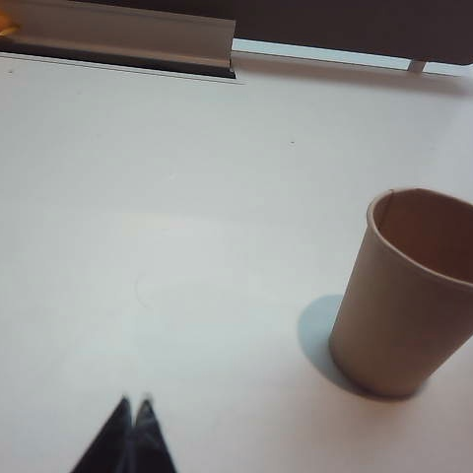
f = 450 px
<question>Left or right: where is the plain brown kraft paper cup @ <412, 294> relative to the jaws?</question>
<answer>right</answer>
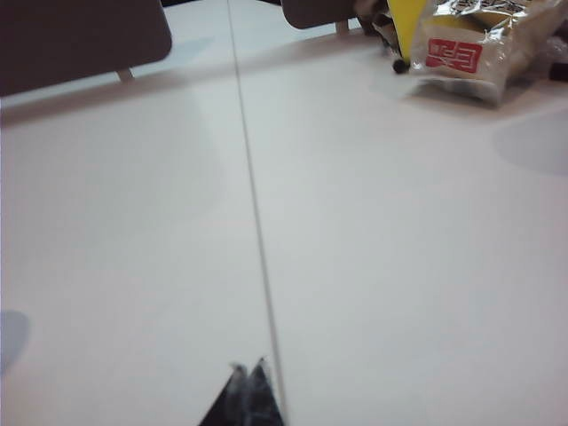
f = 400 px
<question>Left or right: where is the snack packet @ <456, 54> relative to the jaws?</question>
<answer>right</answer>
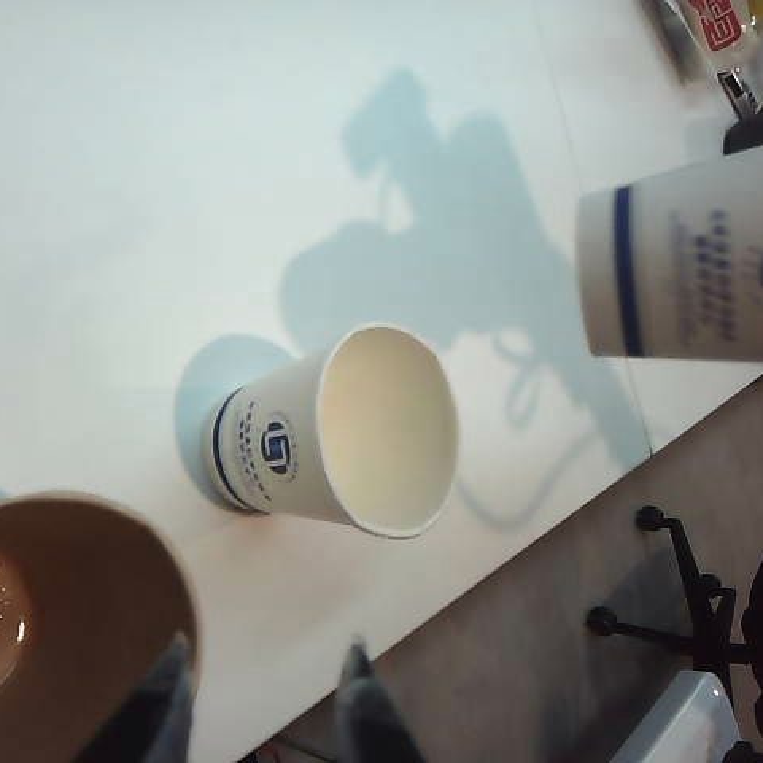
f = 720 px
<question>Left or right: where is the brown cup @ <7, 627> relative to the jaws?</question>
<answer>left</answer>
